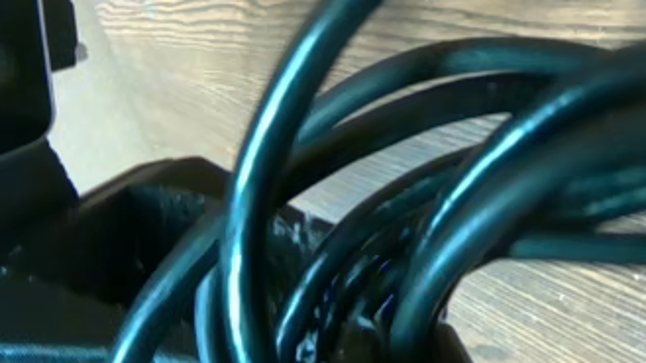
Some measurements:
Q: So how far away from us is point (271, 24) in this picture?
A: approximately 324 millimeters
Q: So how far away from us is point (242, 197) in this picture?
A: approximately 90 millimeters
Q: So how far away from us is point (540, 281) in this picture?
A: approximately 216 millimeters
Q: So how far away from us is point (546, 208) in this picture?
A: approximately 85 millimeters
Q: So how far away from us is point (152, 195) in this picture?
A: approximately 163 millimeters
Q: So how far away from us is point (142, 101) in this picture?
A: approximately 749 millimeters
